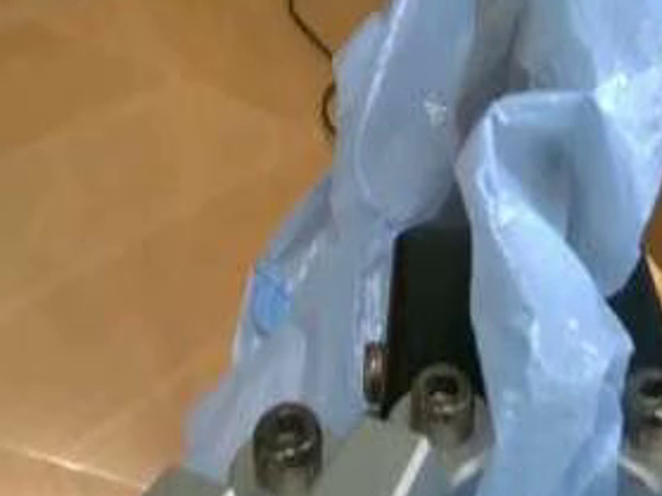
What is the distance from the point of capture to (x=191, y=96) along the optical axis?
1.023m

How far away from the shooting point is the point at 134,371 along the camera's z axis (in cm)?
88.8

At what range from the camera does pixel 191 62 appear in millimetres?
1040

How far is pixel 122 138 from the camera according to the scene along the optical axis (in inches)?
38.71

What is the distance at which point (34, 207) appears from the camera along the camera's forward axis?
92.9 centimetres

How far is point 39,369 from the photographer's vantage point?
870 millimetres

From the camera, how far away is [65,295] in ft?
2.961

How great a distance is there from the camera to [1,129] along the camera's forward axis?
0.953 metres
